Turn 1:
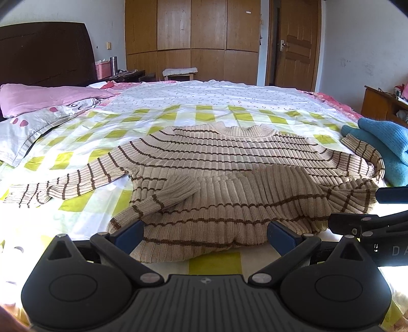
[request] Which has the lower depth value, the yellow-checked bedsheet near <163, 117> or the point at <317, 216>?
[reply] the point at <317, 216>
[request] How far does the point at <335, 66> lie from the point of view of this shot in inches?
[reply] ~80.2 inches
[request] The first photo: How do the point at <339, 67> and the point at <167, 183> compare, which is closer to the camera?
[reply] the point at <167, 183>
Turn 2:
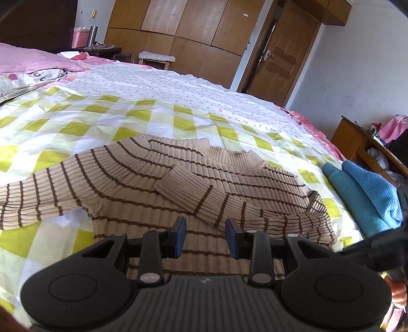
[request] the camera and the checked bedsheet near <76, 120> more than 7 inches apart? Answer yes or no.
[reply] yes
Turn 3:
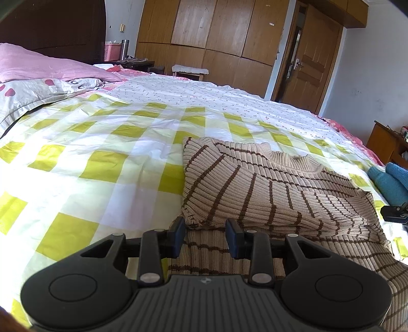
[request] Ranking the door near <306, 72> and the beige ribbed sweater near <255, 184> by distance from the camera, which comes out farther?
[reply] the door
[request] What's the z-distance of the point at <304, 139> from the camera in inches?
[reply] ~21.9 inches
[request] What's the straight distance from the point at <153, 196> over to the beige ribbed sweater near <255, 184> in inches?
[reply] ~4.9 inches
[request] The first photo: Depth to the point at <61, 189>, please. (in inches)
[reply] ~10.3 inches
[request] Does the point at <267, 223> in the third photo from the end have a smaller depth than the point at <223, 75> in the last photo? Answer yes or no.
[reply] yes
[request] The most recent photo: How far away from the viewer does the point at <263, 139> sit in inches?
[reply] ~16.7 inches
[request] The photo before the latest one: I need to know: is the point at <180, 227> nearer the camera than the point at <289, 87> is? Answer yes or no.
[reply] yes
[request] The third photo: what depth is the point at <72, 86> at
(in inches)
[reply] ~19.3 inches
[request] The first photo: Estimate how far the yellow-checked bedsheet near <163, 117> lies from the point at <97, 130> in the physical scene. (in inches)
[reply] ~8.0 inches
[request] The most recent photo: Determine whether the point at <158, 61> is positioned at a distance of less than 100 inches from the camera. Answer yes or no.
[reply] yes
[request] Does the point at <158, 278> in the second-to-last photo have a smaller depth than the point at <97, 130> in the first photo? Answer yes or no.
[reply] yes
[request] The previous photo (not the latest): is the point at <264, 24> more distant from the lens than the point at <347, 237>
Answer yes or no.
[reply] yes
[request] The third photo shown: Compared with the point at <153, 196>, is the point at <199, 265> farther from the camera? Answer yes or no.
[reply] no
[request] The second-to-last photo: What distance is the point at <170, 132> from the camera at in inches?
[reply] ~15.4 inches
